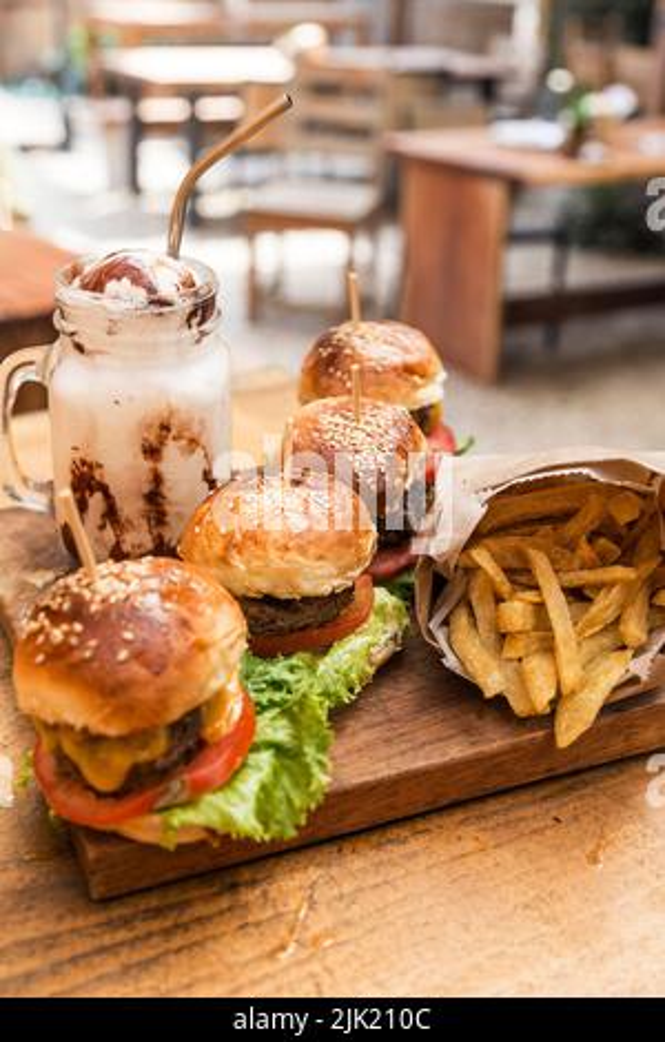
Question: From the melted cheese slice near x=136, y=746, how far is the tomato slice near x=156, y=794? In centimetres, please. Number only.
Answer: 2.0

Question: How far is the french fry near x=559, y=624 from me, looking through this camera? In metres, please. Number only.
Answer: 0.690

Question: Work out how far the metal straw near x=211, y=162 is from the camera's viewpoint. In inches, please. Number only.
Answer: 28.4

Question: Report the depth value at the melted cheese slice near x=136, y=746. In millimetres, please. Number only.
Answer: 603

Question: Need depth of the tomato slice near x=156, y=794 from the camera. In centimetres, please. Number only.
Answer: 61.1

